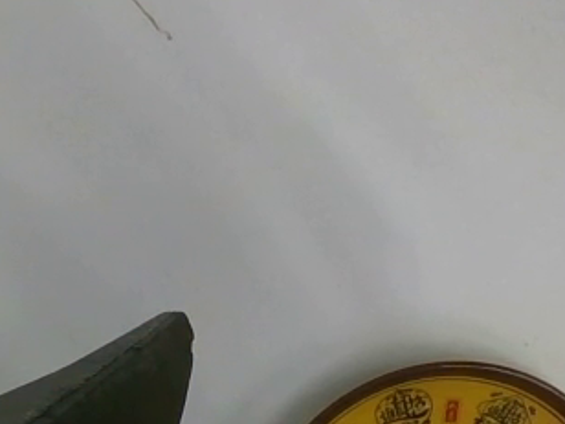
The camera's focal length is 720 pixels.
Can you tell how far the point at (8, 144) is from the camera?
approx. 277 millimetres
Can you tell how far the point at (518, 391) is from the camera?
approx. 265 millimetres
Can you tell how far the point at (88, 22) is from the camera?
approx. 275 millimetres
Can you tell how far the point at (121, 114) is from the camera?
approx. 276 millimetres
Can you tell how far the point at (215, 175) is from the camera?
approx. 275 millimetres
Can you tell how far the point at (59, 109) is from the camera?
approx. 276 millimetres
